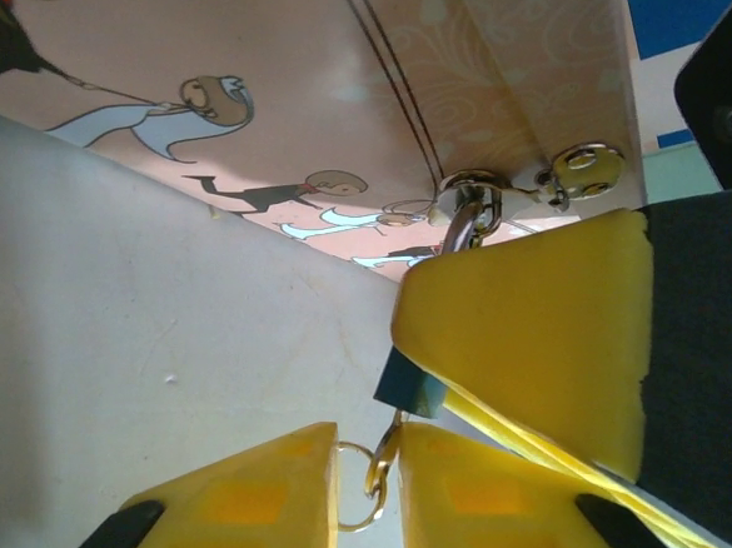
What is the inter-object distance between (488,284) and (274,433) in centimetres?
7.3

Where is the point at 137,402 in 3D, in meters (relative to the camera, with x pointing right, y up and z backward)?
(-0.042, -0.024, -0.090)

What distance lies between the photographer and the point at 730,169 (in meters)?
0.125

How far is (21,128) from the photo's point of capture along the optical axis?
0.079m

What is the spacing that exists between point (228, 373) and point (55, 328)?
0.039 metres

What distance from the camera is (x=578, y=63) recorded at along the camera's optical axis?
6.3 centimetres

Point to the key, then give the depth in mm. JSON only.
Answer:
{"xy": [386, 454], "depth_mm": 90}

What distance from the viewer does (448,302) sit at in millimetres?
75

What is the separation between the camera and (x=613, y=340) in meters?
0.061

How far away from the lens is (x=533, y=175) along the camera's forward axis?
0.091 metres

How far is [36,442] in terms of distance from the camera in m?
0.074

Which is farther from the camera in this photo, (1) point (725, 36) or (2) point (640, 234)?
(1) point (725, 36)

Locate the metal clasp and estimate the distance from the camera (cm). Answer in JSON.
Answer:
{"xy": [587, 168], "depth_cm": 8.8}

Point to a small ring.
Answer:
[355, 499]

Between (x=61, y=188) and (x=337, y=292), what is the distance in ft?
0.284

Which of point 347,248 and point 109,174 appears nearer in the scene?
point 109,174

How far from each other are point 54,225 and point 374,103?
0.188ft

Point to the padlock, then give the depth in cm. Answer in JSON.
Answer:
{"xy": [407, 387], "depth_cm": 8.3}

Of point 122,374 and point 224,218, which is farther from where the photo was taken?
point 224,218

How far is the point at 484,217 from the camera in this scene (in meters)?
0.094

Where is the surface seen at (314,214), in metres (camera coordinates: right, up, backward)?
(-0.012, 0.014, -0.113)
